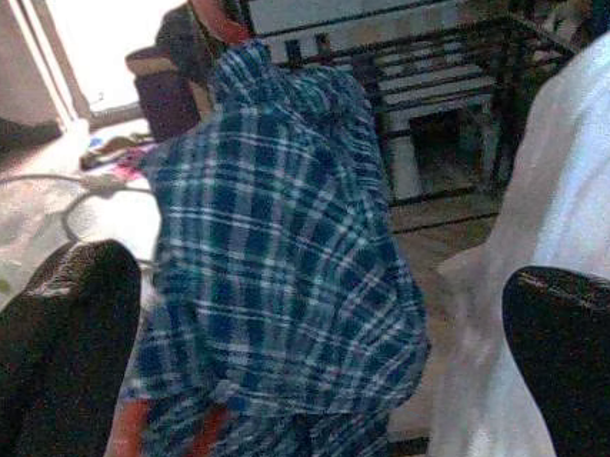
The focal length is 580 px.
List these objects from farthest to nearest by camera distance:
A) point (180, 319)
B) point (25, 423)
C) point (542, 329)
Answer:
point (180, 319) → point (542, 329) → point (25, 423)

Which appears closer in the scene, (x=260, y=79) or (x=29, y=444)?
(x=29, y=444)

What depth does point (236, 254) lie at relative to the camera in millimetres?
255

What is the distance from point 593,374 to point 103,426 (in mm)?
69

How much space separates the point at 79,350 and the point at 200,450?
9.60 inches

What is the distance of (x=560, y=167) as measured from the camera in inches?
10.72

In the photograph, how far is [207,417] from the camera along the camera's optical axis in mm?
291

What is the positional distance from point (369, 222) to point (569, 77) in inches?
4.54

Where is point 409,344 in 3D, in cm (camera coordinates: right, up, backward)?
(5.5, -6.1, -30.3)

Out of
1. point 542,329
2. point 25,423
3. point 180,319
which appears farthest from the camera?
point 180,319

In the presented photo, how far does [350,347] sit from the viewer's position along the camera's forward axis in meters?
0.289

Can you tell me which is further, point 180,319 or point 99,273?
point 180,319

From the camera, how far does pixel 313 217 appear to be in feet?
0.875

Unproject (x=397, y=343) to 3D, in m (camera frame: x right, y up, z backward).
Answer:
(0.048, -0.060, -0.299)

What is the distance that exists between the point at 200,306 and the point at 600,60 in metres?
0.211

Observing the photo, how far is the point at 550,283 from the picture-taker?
0.094 m

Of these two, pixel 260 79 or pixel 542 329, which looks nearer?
pixel 542 329

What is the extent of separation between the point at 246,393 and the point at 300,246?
0.248ft

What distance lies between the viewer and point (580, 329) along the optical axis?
81mm

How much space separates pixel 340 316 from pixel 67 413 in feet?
0.719

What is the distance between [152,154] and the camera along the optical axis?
263mm

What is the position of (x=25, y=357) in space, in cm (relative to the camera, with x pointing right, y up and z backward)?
(-3.1, -1.4, -6.3)

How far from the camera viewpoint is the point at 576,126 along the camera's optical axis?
267mm
